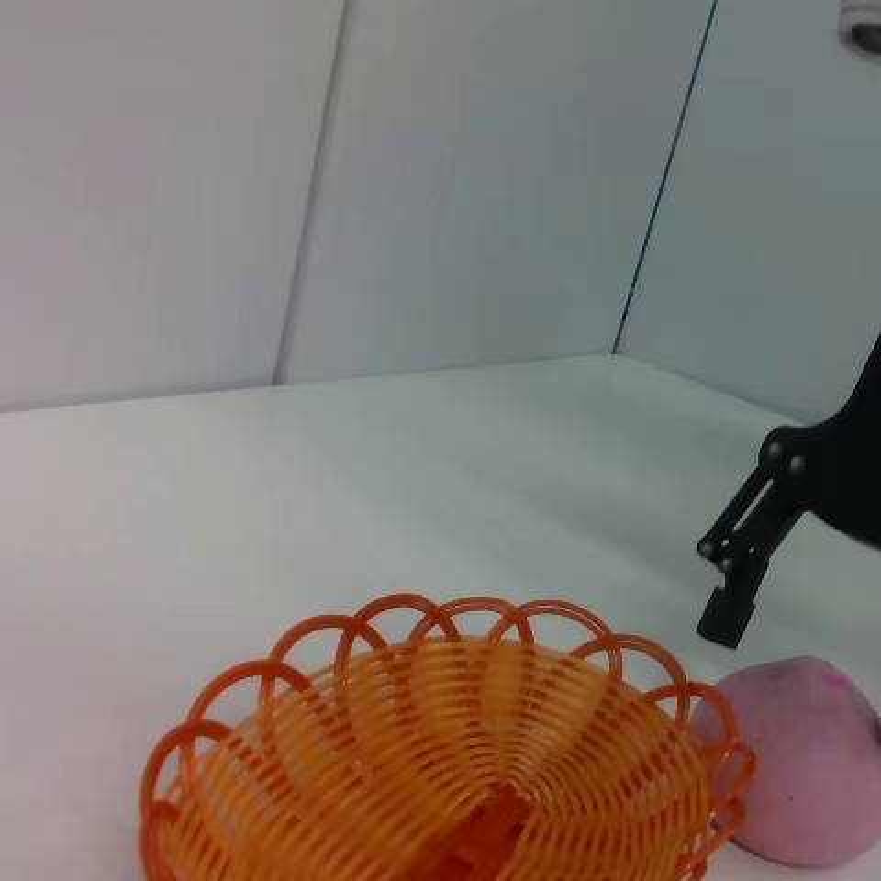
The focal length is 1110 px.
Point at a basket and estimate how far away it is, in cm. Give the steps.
Location: (446, 753)
Edges: (166, 737), (736, 737)
Size in the image = 736 − 166 = 570 px
Actual size ≈ 14.2 cm
Distance = focal length × actual size ÷ size in the image = 1110 × 14.2 ÷ 570 = 27.7 cm
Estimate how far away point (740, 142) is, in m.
0.82
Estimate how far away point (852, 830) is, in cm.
31.1
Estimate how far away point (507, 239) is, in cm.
71.5
